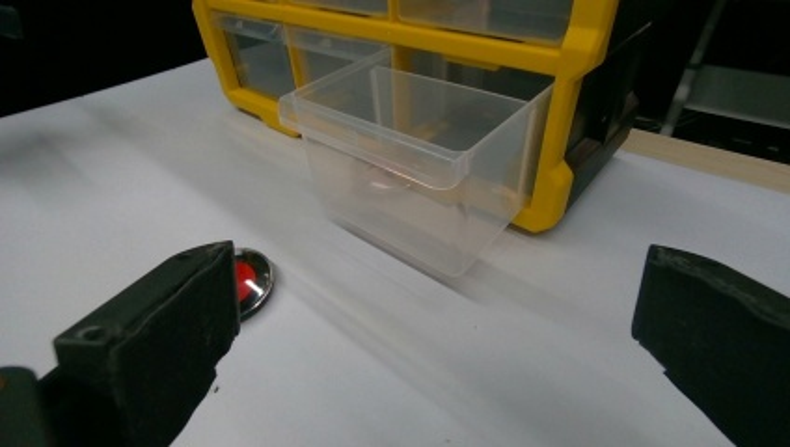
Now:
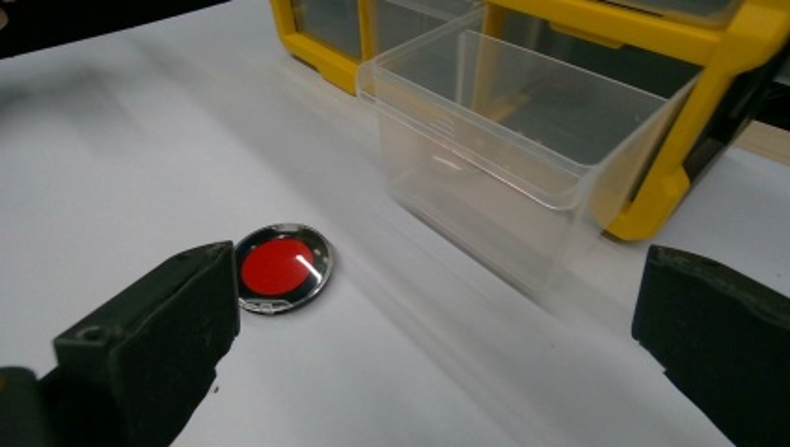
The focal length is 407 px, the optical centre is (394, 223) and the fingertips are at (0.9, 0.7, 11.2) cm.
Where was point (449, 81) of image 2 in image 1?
[369, 110]
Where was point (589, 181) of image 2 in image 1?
[463, 164]
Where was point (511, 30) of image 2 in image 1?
[419, 67]
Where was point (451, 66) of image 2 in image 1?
[370, 98]
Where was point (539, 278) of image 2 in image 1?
[454, 267]
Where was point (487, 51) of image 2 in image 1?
[399, 84]
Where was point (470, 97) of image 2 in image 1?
[391, 125]
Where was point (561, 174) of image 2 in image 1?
[436, 159]
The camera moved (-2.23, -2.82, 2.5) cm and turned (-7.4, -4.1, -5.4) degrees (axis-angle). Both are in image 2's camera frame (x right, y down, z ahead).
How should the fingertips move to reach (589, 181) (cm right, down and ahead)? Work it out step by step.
Match in image 1: (463, 164)
Lens distortion: small
With the camera's turn undone = (463, 164) rotated by (7.4, 4.1, 5.4) degrees = (504, 116)
Disparity in x = 504 - 589 = -85 px
Pixels from centre = 504 - 394 = 110 px
Depth = (focal length * move right - pixels from centre * move ahead) / disparity = (407 * (-2.23) - 110 * 2.5) / (-85) = (-907.61 - 275) / (-85) = -1182.61 / (-85) = 13.9 cm
Right of the camera = (x - centre x) * depth / focal length = (589 - 394) * 13.9 / 407 = 6.7 cm
Down from the camera = (y - centre y) * depth / focal length = (181 - 223) * 13.9 / 407 = -1.4 cm
From the fingertips = (right, down, depth) - fingertips = (6.7, -1.4, 13.9) - (0.9, 0.7, 11.2) = (5.8, -2.1, 2.7) cm
Would the fingertips close on that exact spot? no
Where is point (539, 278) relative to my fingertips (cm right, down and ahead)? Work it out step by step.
Match in image 1: (454, 267)
Lens distortion: small
With the camera's turn undone = (454, 267) rotated by (7.4, 4.1, 5.4) degrees = (482, 221)
Disparity in x = 482 - 539 = -57 px
Pixels from centre = 482 - 394 = 88 px
Depth = (focal length * move right - pixels from centre * move ahead) / disparity = (407 * (-2.23) - 88 * 2.5) / (-57) = (-907.61 - 220) / (-57) = -1127.61 / (-57) = 19.8 cm
Right of the camera = (x - centre x) * depth / focal length = (539 - 394) * 19.8 / 407 = 7.1 cm
Down from the camera = (y - centre y) * depth / focal length = (278 - 223) * 19.8 / 407 = 2.7 cm
From the fingertips = (right, down, depth) - fingertips = (7.1, 2.7, 19.8) - (0.9, 0.7, 11.2) = (6.2, 2.0, 8.6) cm
Would the fingertips close on that exact spot? no
